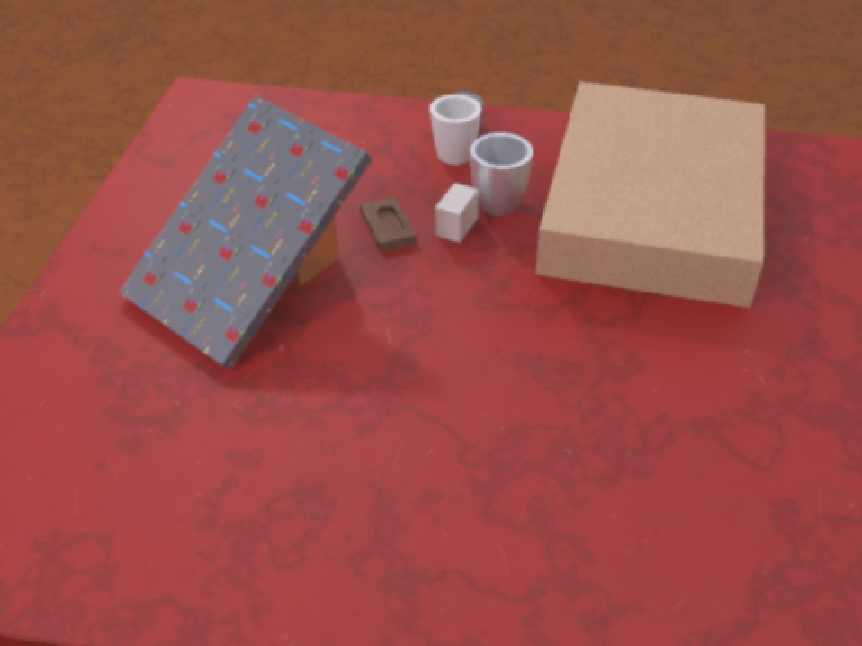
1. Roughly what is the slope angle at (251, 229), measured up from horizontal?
32°
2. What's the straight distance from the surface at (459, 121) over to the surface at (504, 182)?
9.4 centimetres
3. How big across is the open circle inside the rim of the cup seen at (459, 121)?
3.9 centimetres
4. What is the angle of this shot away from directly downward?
46°
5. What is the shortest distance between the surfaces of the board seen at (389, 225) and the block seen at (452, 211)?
2.0 centimetres
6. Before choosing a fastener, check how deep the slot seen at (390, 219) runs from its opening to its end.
0.6 centimetres
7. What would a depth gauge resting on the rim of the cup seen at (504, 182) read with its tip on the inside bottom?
5.4 centimetres
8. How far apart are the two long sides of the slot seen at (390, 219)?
1.7 centimetres
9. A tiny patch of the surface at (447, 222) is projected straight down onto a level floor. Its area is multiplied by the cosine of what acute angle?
90°
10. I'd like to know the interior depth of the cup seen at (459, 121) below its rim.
5.0 centimetres
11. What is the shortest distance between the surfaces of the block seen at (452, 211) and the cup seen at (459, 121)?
7.1 centimetres
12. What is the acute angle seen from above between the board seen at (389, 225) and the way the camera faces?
19°
